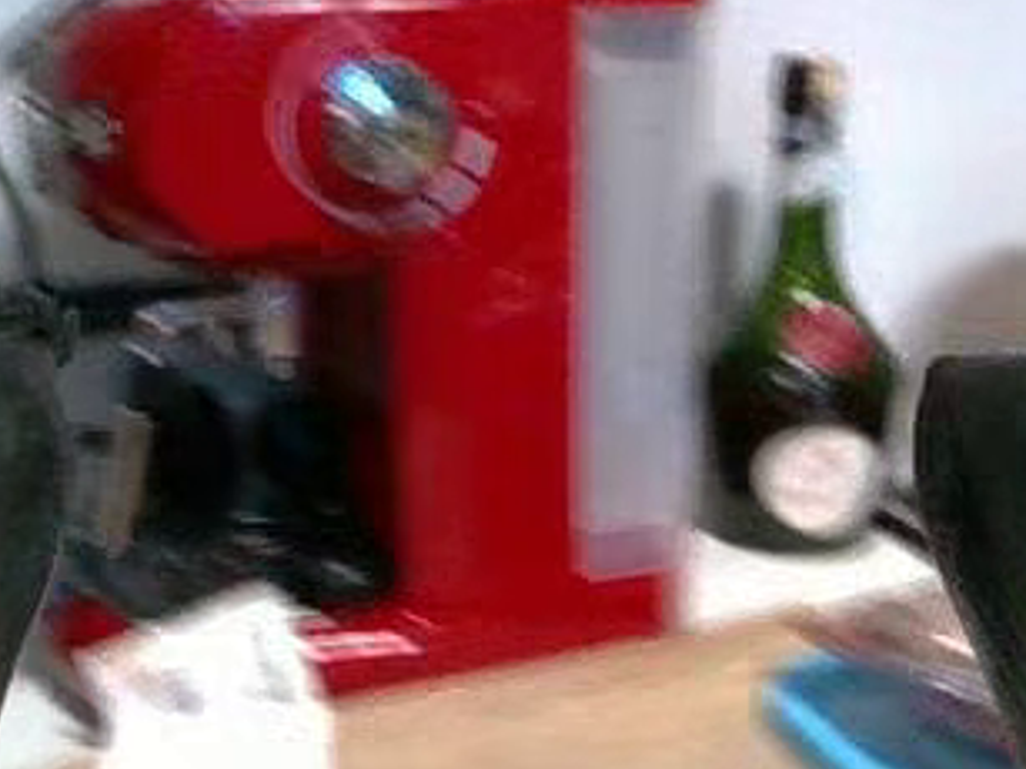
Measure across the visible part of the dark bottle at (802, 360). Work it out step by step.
True span ≈ 23.7 cm
Edge pixels: (802, 55), (802, 550)
Span in pixels = 550 - 55 = 495 px
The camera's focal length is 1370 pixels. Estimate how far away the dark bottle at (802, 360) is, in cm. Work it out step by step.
Distance = focal length × true span / span in pixels = 1370 × 23.7 / 495 = 65.6 cm
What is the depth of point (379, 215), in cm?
48.9
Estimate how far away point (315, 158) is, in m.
0.479
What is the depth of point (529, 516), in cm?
52.3
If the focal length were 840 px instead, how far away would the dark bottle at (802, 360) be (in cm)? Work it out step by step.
Distance = focal length × true span / span in pixels = 840 × 23.7 / 495 = 40.2 cm
